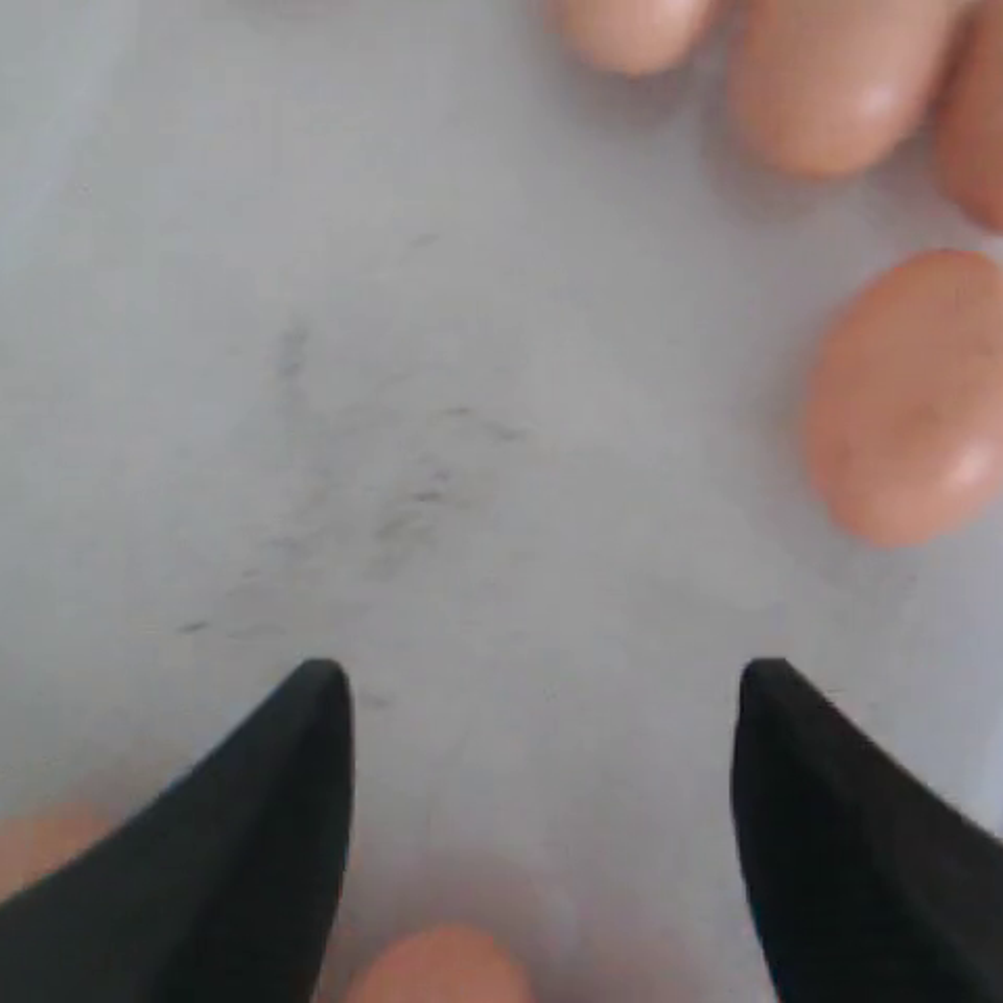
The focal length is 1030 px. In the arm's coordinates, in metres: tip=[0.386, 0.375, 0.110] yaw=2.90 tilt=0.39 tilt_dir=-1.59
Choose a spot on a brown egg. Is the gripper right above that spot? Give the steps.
Brown egg: at (924, 395)
Where the gripper would land: (588, 613)
Offset right in the image ≈ 0.061 m
Offset up in the image ≈ 0.046 m
Image right, in the arm's axes = (cos(yaw), sin(yaw)) = (cos(2.90), sin(2.90)) = (-0.971, 0.239)
Image up, in the arm's axes = (-sin(yaw), cos(yaw)) = (-0.239, -0.971)
Move = offset right × image right + offset up × image up = 0.061 × (-0.971, 0.239) + 0.046 × (-0.239, -0.971) = (-0.070, -0.030) m
New position = tip + move = (0.386, 0.375) + (-0.070, -0.030) = (0.316, 0.345) m
Distance to move = √((-0.070)² + (-0.030)²) = 0.076 m
Lined up (within 0.02 m)? 0.076 ≥ 0.02, so no
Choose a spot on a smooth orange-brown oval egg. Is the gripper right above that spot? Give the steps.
Smooth orange-brown oval egg: at (836, 78)
Where the gripper would land: (588, 613)
Offset right in the image ≈ 0.045 m
Offset up in the image ≈ 0.103 m
Image right, in the arm's axes = (cos(yaw), sin(yaw)) = (cos(2.90), sin(2.90)) = (-0.971, 0.239)
Image up, in the arm's axes = (-sin(yaw), cos(yaw)) = (-0.239, -0.971)
Move = offset right × image right + offset up × image up = 0.045 × (-0.971, 0.239) + 0.103 × (-0.239, -0.971) = (-0.068, -0.089) m
New position = tip + move = (0.386, 0.375) + (-0.068, -0.089) = (0.318, 0.286) m
Distance to move = √((-0.068)² + (-0.089)²) = 0.112 m
Lined up (within 0.02 m)? 0.112 ≥ 0.02, so no
